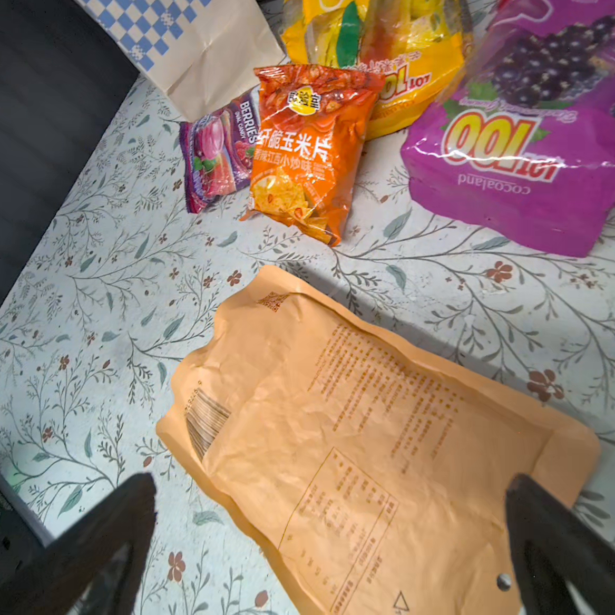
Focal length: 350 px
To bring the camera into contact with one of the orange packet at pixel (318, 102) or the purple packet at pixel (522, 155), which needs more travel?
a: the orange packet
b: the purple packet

a

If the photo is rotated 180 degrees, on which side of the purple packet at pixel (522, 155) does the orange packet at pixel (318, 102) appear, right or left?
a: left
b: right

b

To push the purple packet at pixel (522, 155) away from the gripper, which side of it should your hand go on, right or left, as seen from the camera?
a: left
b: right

a

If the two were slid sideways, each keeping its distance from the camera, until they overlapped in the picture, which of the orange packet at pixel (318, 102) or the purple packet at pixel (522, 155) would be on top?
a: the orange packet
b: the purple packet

b

